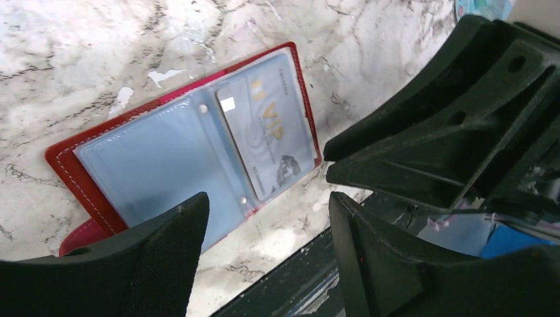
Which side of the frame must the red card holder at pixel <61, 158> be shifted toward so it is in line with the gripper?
Right.
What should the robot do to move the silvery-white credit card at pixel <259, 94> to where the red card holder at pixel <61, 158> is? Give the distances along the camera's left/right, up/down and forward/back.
Left: 8.9 cm, down: 4.2 cm, back: 5.4 cm.
